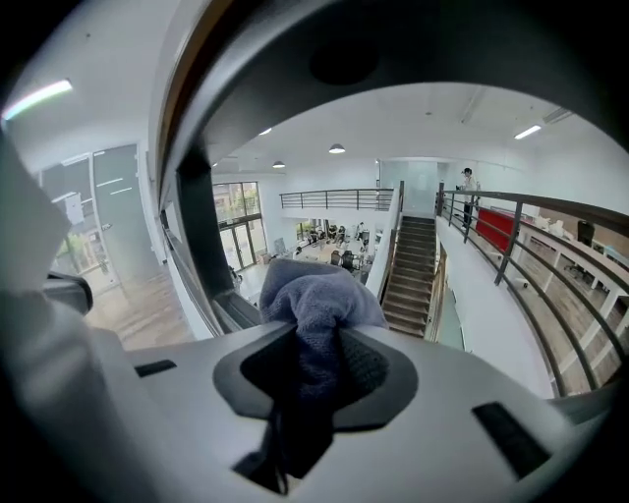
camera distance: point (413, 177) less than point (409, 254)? No.
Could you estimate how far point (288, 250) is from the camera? 9.54 m.
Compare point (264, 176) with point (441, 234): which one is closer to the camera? Point (441, 234).
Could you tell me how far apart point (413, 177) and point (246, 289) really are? 9.11 m.
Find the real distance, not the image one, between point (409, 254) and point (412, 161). 4.70 m.
